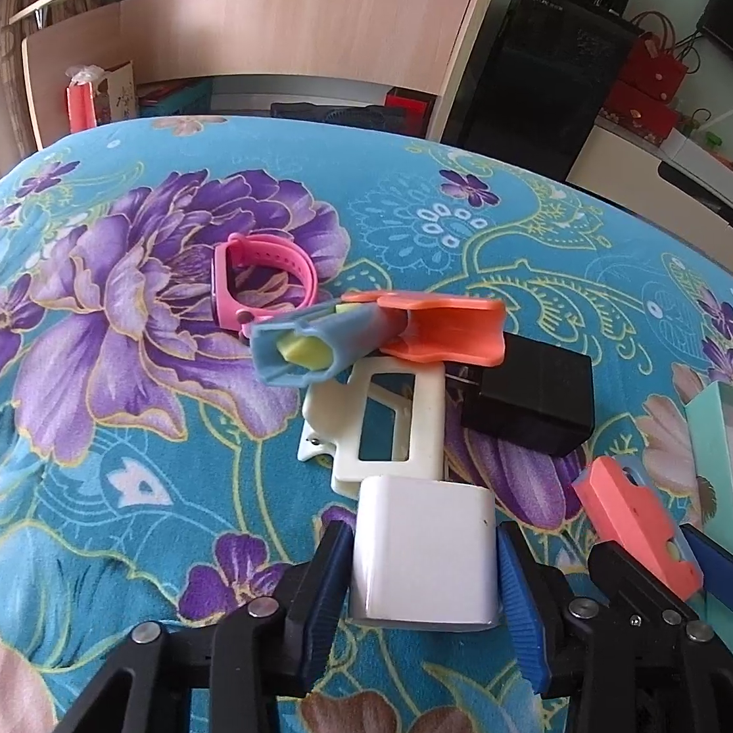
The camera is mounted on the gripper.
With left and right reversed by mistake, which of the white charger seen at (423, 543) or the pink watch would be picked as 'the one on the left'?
the white charger
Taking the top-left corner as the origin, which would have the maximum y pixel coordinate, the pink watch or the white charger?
the white charger
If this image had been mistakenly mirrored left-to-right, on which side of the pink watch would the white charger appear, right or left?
left
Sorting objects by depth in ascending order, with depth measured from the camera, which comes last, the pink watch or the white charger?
the pink watch
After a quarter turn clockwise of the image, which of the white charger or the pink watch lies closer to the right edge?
the pink watch
